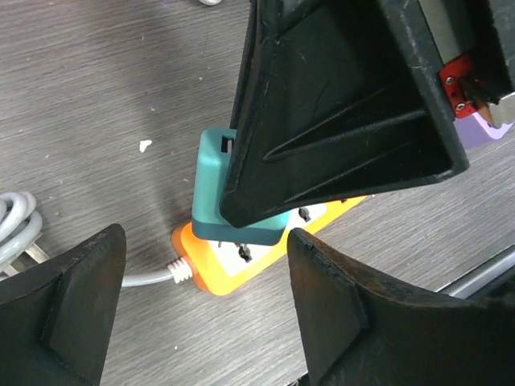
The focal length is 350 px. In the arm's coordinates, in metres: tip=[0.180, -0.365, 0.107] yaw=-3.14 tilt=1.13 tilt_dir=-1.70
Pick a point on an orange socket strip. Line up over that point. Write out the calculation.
Orange socket strip: pixel (222, 271)
Going straight down, the gripper lands at: (179, 248)
Gap right in the picture ≈ 0.026 m
Gap up in the picture ≈ -0.013 m
Picture right, in the arm's axes = (cos(yaw), sin(yaw)) = (cos(-3.14), sin(-3.14)) = (-1.000, -0.002)
Picture up, in the arm's axes = (-sin(yaw), cos(yaw)) = (0.002, -1.000)
Move = gap right * picture right + gap up * picture up = 0.026 * (-1.000, -0.002) + (-0.013) * (0.002, -1.000) = (-0.026, 0.013) m
Goal = tip + move = (0.180, -0.365) + (-0.026, 0.013) = (0.154, -0.352) m
Distance to move = sqrt((-0.026)^2 + 0.013^2) = 0.029 m
Lined up before the move (within 0.02 m)? 0.029 >= 0.02, so no
